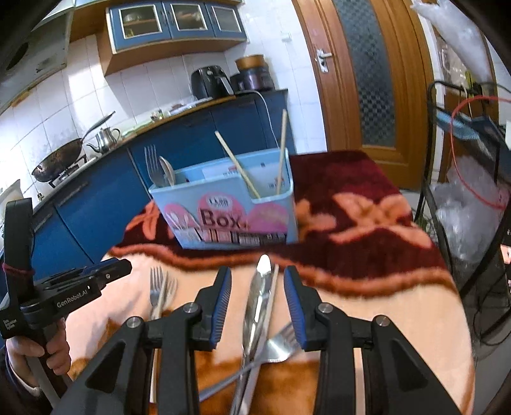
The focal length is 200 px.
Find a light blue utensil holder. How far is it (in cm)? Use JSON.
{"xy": [210, 209], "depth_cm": 23.4}
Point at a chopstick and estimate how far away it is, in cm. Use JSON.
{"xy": [220, 139], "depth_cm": 24.4}
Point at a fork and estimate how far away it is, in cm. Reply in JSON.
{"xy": [283, 345], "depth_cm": 14.3}
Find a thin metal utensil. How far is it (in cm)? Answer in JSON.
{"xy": [259, 290], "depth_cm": 19.6}
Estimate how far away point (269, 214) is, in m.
0.228
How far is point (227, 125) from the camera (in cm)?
98.5
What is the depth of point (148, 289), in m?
0.236
